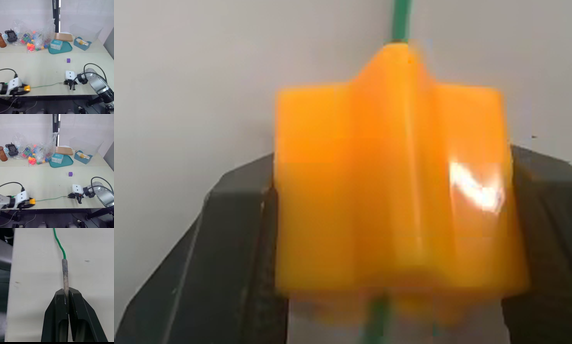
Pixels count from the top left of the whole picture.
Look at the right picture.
camera range to the orange-yellow block seen at [396, 191]: 7.6 cm
pixel [329, 155] depth: 8.3 cm
pixel [411, 162] camera range: 7.7 cm
range to pixel [523, 200]: 8.0 cm
pixel [292, 197] depth from viewpoint: 8.2 cm
pixel [187, 323] z distance from camera: 6.2 cm
pixel [523, 200] → the orange-yellow block seen at [396, 191] length: 1.8 cm
line length pixel [411, 162] to pixel [187, 323]: 3.2 cm
